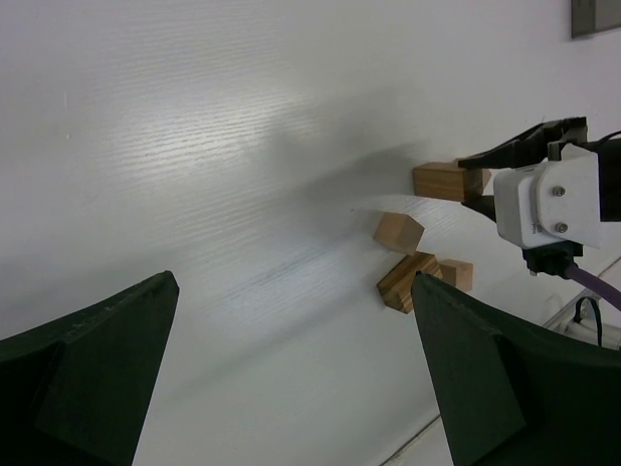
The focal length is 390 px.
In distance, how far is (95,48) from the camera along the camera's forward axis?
0.24 meters

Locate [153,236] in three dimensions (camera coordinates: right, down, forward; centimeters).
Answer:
(-10.7, 0.2, 26.8)

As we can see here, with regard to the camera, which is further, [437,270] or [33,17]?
[437,270]

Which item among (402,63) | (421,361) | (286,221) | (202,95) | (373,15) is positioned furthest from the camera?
(421,361)

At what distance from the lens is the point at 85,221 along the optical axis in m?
0.24

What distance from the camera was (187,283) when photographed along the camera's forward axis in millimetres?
285

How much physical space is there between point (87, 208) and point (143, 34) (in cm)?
11.6

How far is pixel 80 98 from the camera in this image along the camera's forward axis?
23.5cm

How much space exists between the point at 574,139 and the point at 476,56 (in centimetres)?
21.2

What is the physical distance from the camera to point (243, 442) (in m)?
0.33

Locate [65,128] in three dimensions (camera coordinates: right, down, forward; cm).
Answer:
(-14.6, -6.3, 23.2)

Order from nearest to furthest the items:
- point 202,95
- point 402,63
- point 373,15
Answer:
point 202,95 → point 373,15 → point 402,63

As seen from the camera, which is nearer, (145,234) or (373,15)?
(145,234)

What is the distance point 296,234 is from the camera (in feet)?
1.09

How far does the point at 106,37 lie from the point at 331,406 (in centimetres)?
34.8

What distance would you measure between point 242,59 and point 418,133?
0.636ft

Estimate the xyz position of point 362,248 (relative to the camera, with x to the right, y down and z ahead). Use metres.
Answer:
(0.049, 0.015, 0.374)

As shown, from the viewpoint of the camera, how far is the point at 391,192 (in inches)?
15.18

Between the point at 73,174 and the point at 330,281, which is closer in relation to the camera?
the point at 73,174

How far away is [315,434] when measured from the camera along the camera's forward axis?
1.212 feet

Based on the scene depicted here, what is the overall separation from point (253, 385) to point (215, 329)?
6.3 cm

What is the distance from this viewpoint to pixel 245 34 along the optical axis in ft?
0.94

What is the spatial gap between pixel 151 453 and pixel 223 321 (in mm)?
106
